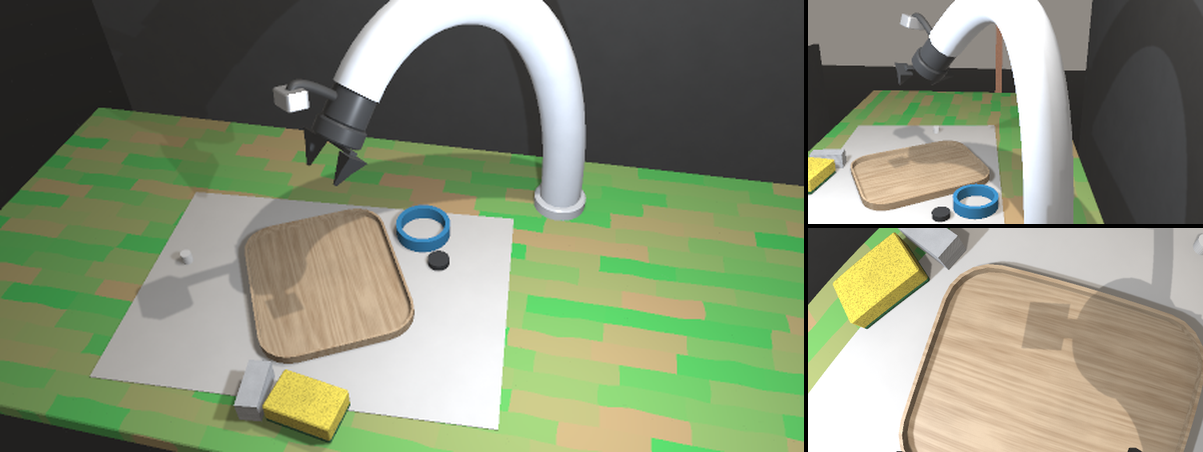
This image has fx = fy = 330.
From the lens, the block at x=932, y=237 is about 34.1 centimetres away.
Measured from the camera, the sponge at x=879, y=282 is 34.2 centimetres away.
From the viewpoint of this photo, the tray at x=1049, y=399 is 32.5 centimetres away.
